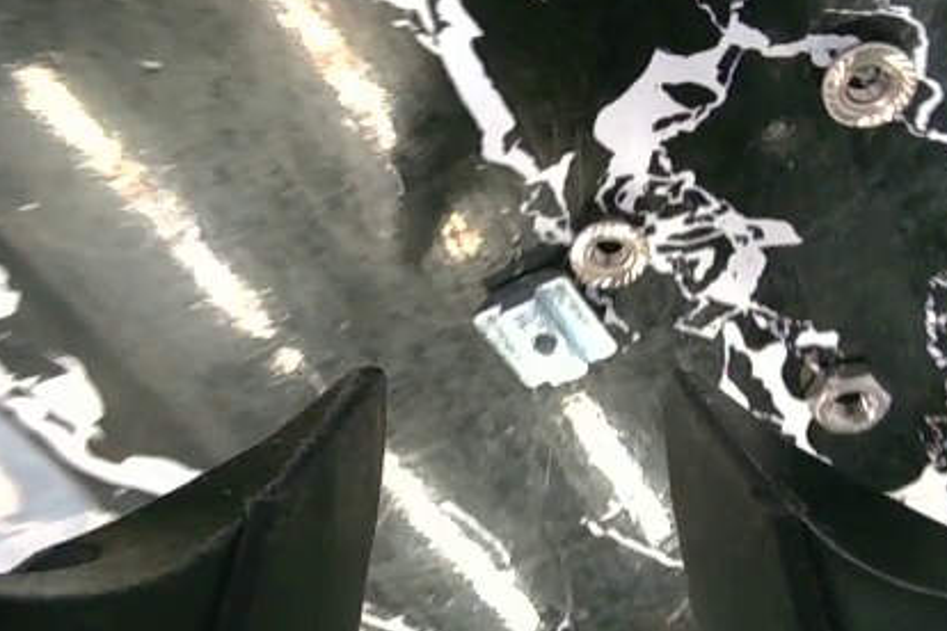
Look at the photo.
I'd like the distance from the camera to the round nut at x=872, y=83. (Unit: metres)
Roughly 0.136 metres from the viewpoint.
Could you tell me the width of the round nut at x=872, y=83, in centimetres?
Roughly 1.4 centimetres.
